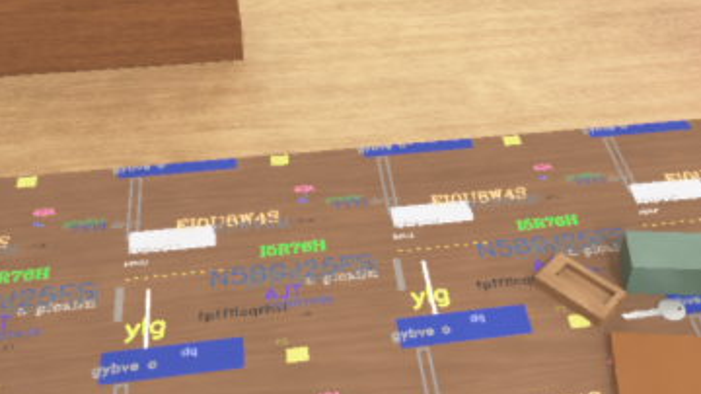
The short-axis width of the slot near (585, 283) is 0.02 m.
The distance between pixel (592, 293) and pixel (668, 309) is 0.07 m.
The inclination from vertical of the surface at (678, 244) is 90 deg.
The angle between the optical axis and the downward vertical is 46 deg.
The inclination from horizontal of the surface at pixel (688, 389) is 0 deg.
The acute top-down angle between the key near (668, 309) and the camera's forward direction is 85 deg.
